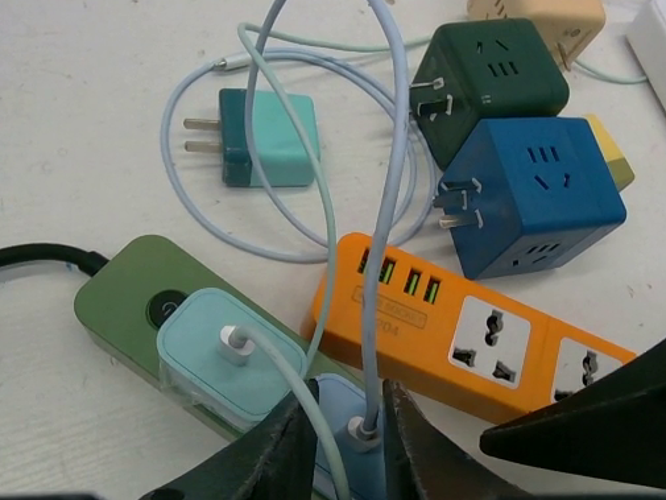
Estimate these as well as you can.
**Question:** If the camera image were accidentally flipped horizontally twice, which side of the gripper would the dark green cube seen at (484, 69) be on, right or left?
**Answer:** right

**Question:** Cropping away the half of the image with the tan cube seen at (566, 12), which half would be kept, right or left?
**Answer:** left

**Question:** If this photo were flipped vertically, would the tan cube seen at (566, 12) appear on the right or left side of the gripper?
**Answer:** right

